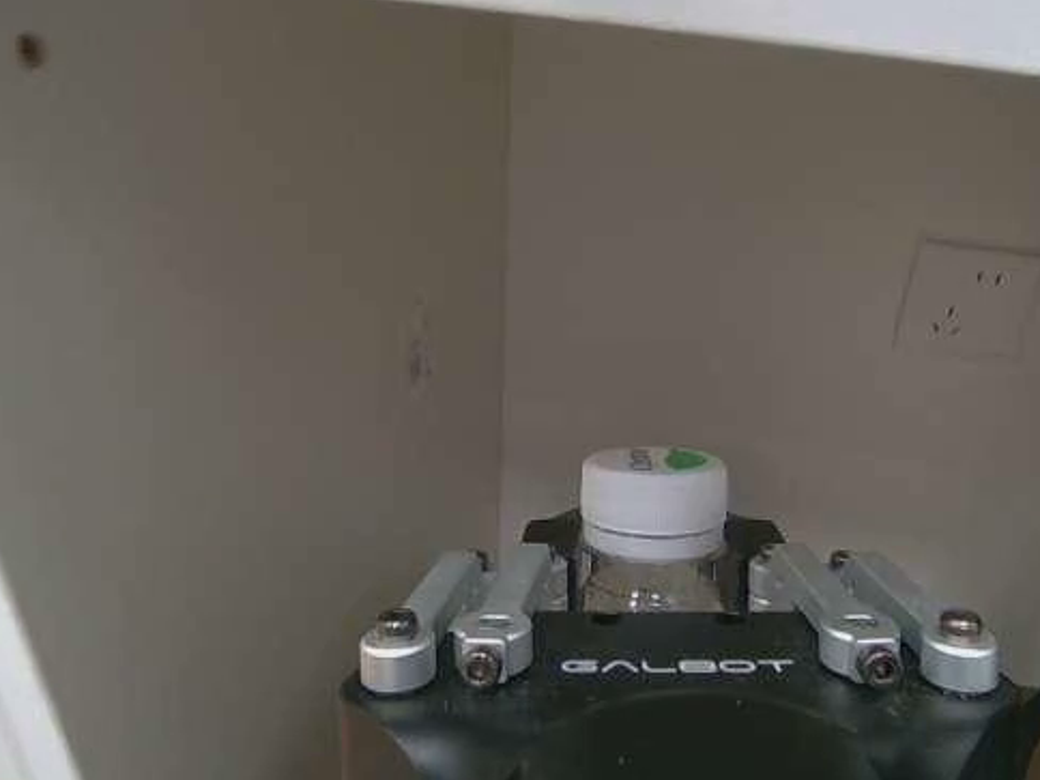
Tell me the width of the socket in the real world. In centimetres, please. 8.6 cm.
Give me the depth of the socket. In centimetres, please. 55.6 cm.
